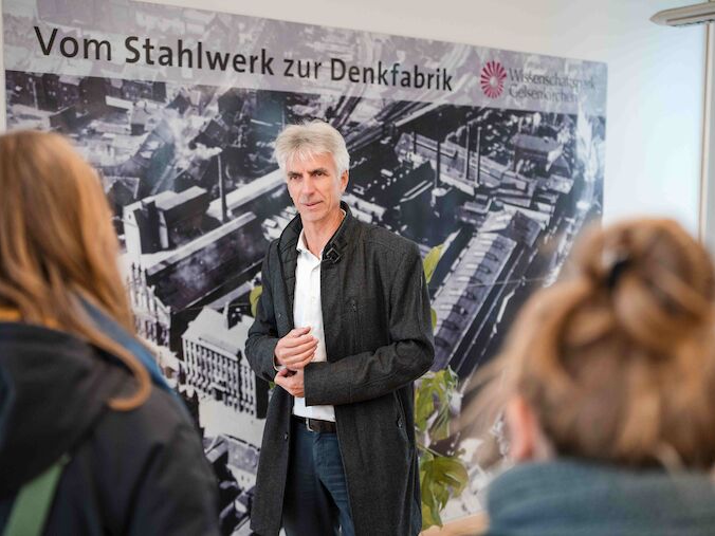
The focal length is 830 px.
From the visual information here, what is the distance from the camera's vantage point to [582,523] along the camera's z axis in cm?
84

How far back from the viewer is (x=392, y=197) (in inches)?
152

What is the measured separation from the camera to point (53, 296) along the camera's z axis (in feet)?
3.93

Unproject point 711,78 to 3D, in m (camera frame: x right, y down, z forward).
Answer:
(2.14, -1.15, 5.07)

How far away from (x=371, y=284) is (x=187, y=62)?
1.21 metres

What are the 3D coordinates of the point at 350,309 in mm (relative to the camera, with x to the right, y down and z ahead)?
(-23, 136, 2738)

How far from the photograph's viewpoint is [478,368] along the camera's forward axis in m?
4.25

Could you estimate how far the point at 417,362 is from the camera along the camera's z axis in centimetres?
267

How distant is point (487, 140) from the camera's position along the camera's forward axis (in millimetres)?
4178

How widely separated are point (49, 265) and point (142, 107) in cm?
205

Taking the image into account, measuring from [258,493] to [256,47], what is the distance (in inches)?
69.4

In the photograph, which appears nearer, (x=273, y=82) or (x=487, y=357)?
(x=273, y=82)

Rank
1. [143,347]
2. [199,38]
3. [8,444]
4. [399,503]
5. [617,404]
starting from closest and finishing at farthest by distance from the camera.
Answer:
[617,404], [8,444], [143,347], [399,503], [199,38]

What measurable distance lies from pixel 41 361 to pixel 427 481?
2.73m

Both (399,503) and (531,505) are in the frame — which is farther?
(399,503)

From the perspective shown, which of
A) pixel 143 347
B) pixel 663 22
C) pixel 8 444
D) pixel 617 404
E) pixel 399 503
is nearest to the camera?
pixel 617 404

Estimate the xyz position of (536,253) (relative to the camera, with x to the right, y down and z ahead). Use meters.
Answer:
(0.96, -0.08, 4.45)

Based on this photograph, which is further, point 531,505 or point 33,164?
point 33,164

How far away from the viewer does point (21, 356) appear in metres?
1.11

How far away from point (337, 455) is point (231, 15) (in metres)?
1.78

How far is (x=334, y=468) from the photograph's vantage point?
271 cm

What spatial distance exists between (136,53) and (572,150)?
8.03 feet

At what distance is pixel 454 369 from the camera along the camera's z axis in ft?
13.7
